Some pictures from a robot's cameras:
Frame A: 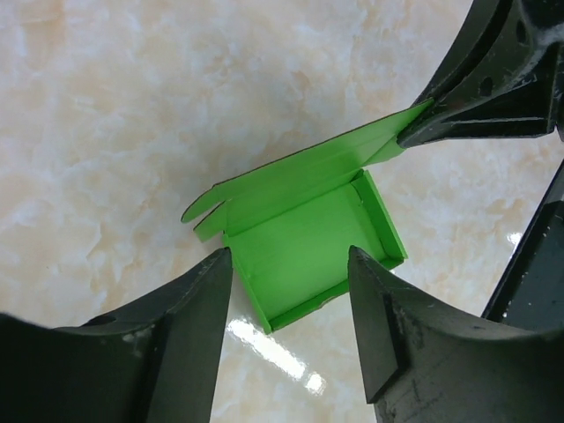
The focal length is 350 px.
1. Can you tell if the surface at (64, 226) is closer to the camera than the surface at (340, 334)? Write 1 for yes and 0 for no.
1
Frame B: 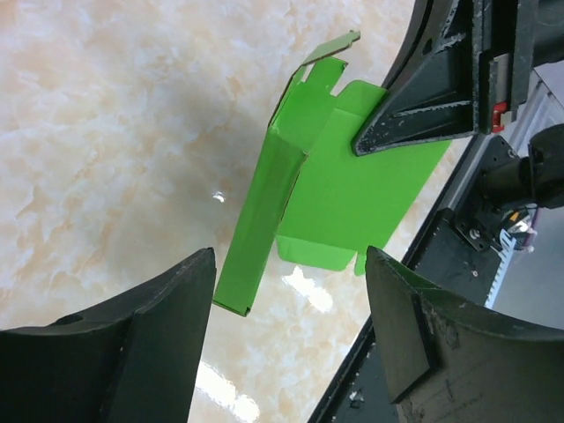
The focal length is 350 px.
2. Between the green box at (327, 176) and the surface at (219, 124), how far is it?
Roughly 0.149 m in a straight line.
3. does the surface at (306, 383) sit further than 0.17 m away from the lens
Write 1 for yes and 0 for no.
1
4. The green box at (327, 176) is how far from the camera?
I'd say 0.258 m.
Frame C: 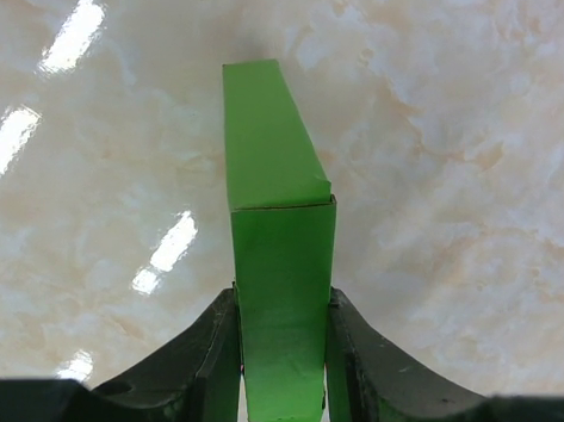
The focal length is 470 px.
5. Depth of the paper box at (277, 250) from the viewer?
0.111 m, roughly.
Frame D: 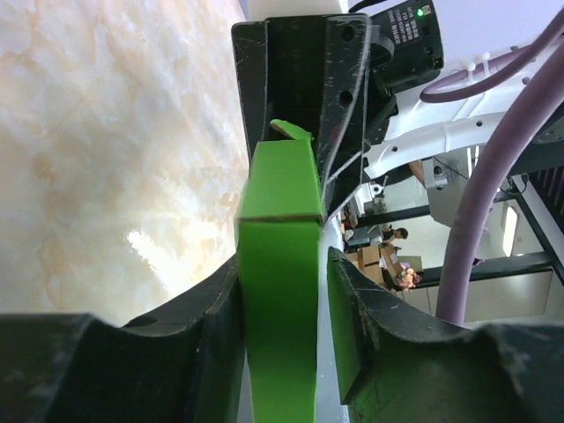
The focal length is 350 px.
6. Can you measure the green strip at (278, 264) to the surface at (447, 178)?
About 1.126 m apart.
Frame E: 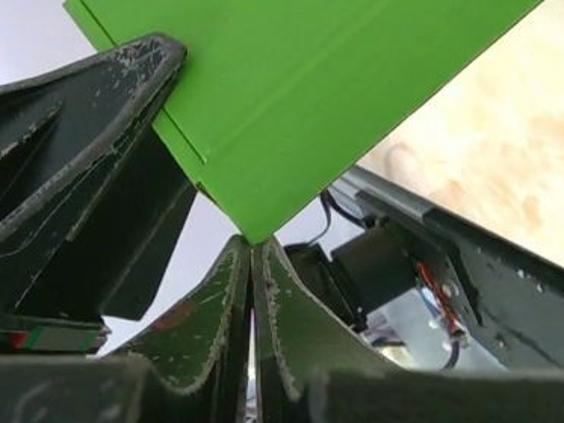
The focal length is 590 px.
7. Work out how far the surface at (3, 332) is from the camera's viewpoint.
Its depth is about 0.152 m.
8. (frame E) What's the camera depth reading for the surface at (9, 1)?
Maybe 0.673 m.
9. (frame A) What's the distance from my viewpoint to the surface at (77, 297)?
That's 0.243 m.
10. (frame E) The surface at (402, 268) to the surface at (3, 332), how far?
roughly 0.389 m
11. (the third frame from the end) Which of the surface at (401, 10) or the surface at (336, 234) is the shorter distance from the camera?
The surface at (401, 10) is closer to the camera.
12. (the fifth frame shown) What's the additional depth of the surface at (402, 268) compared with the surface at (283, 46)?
It's 0.359 m deeper.
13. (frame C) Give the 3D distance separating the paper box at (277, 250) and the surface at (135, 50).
Best guess: 0.144 m.
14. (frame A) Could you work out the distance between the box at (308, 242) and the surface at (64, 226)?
About 0.186 m, straight-line.
